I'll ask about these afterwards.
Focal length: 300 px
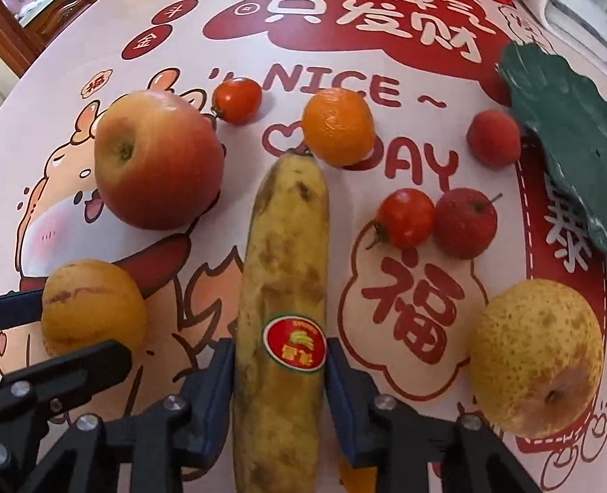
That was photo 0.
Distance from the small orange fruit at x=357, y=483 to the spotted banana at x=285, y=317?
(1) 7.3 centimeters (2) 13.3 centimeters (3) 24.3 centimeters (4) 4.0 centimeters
(1) 7.3 centimeters

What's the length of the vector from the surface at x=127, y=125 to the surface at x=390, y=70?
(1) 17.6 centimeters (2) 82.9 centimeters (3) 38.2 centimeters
(1) 17.6 centimeters

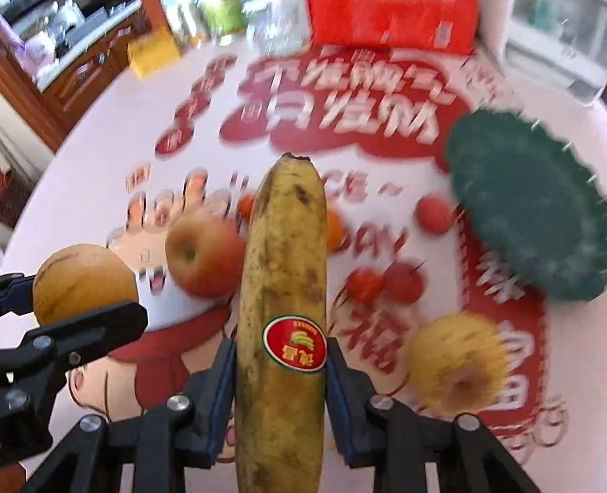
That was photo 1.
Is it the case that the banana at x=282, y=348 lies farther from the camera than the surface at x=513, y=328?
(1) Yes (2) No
(2) No

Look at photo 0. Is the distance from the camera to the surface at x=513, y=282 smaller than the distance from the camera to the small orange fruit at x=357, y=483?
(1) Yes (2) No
(2) No

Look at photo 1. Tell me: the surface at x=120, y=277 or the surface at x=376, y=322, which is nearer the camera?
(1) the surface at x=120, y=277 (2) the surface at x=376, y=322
(1) the surface at x=120, y=277

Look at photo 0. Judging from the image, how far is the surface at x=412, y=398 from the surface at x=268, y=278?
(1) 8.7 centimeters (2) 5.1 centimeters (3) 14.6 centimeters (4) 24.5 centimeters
(1) 8.7 centimeters

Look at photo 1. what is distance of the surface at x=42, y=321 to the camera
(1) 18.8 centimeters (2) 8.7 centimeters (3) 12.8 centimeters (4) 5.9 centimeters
(2) 8.7 centimeters

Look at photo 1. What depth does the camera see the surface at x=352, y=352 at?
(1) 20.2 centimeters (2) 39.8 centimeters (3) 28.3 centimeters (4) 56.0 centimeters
(1) 20.2 centimeters

